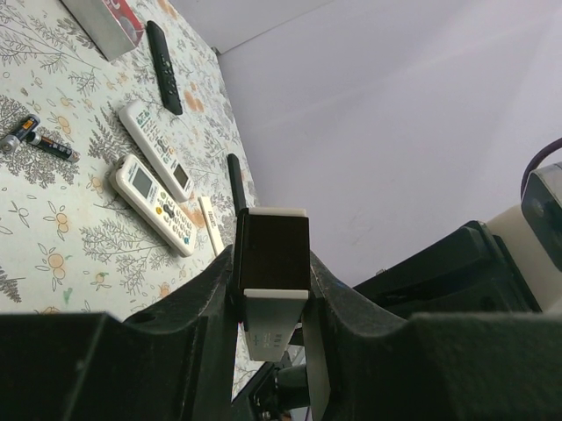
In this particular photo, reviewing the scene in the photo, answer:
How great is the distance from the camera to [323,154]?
84.3cm

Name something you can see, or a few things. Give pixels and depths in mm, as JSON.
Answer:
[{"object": "loose cells", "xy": [39, 140], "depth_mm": 268}, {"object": "remote control", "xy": [274, 256], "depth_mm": 101}]

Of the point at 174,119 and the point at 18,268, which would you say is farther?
the point at 174,119

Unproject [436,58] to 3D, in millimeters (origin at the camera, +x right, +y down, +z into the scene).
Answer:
(373, -357, 782)

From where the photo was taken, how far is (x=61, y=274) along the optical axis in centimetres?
25.8

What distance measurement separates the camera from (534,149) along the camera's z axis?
71.5cm

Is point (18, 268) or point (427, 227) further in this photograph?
point (427, 227)

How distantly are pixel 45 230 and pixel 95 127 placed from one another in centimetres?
13.6

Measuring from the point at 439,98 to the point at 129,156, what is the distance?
704 mm

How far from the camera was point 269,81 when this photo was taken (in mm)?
896

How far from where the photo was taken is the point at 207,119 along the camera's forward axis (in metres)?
0.675

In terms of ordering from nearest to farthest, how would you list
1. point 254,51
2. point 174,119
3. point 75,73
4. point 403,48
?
point 75,73 → point 174,119 → point 403,48 → point 254,51

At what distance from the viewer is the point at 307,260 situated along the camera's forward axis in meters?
0.101

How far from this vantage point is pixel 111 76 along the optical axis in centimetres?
40.5

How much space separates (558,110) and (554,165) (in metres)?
0.745

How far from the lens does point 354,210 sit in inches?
32.02

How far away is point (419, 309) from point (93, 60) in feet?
1.342

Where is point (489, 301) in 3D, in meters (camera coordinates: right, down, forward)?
(0.107, 0.044, 0.170)
